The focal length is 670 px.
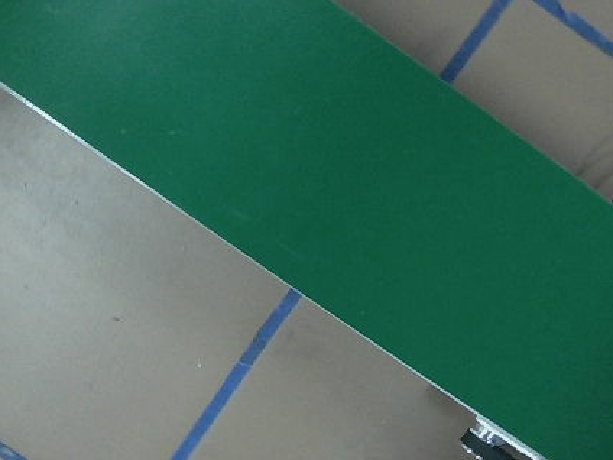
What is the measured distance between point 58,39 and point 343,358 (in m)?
0.27

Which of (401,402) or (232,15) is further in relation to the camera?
(401,402)

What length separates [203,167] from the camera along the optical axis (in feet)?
1.31

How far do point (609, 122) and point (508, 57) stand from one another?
0.270ft

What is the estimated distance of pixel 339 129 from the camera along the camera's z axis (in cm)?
39.9

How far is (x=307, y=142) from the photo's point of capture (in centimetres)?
39.9

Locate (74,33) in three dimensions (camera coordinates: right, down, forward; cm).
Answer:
(-13.4, -11.3, 39.7)

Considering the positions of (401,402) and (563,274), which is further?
(401,402)

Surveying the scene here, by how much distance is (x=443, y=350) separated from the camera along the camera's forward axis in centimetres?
40.0

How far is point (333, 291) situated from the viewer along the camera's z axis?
0.40 metres

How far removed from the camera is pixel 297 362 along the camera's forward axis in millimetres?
473

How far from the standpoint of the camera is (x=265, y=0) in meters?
0.40

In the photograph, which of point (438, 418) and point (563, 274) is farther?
point (438, 418)

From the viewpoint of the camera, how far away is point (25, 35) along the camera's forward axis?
396 mm

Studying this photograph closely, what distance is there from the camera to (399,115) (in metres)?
0.40

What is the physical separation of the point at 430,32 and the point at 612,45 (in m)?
0.12

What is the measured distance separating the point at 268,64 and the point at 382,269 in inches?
5.41

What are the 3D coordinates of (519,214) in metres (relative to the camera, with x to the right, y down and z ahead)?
(0.125, -0.009, 0.398)

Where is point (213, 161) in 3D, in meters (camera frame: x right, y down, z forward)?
(-0.055, -0.040, 0.399)

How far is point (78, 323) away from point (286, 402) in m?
0.16

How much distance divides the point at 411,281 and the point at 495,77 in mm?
162
